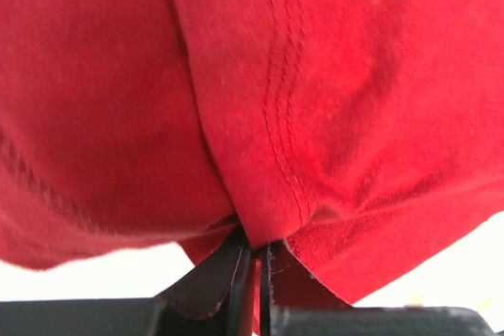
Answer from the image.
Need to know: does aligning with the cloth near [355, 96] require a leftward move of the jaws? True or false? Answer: False.
